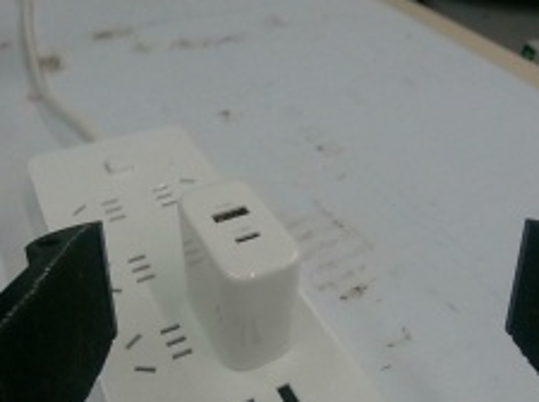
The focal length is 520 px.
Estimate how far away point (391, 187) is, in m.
0.32
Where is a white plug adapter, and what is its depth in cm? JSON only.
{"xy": [240, 250], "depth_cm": 15.9}
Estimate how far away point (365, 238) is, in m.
0.28
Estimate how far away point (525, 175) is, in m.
0.33
